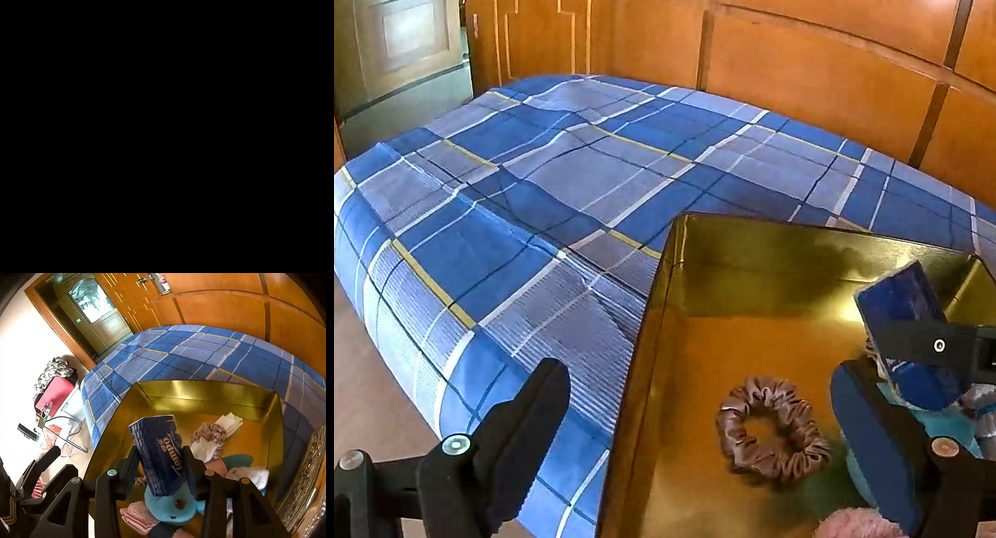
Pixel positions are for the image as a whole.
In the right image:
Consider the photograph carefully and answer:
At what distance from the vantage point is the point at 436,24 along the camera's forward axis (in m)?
2.455

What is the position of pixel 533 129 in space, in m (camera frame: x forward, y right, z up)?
(0.521, -0.189, 0.194)

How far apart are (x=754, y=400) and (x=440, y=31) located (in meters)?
3.642

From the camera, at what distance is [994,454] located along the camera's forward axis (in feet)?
0.550

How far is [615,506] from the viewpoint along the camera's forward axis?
0.558ft

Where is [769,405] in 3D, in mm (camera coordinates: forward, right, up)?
(224, 61, -82)

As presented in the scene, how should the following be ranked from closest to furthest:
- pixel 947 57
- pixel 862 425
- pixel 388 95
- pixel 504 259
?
1. pixel 862 425
2. pixel 504 259
3. pixel 947 57
4. pixel 388 95

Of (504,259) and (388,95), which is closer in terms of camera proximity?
(504,259)

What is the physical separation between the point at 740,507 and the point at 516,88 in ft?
2.392

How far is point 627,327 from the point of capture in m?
0.284

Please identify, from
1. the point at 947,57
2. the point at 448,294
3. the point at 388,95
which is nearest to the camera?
the point at 448,294

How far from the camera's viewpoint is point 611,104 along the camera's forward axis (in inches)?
23.46

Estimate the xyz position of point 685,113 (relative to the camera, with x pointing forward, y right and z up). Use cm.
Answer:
(57.6, 2.9, 23.6)

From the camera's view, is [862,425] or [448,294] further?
[448,294]

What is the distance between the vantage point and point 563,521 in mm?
203

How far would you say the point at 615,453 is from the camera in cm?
16.8

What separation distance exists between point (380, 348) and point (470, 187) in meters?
0.199

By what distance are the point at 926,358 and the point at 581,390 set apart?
0.197 meters

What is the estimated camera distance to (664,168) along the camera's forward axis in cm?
45.2

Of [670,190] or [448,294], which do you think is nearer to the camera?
[448,294]

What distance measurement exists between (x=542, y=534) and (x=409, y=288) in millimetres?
229

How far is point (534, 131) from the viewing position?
0.514m

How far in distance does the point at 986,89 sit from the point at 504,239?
2.064 feet
